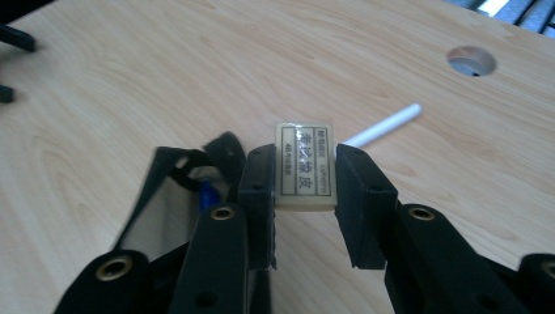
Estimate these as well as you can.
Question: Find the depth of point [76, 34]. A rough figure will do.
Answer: 404 mm.

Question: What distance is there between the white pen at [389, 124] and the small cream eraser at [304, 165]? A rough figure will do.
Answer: 204 mm.

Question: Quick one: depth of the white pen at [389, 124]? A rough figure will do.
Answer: 267 mm.

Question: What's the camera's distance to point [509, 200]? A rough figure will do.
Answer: 230 mm.

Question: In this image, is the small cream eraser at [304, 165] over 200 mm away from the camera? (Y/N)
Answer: N.

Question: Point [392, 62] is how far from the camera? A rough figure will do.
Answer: 322 mm.

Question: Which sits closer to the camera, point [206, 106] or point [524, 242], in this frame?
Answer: Point [524, 242].

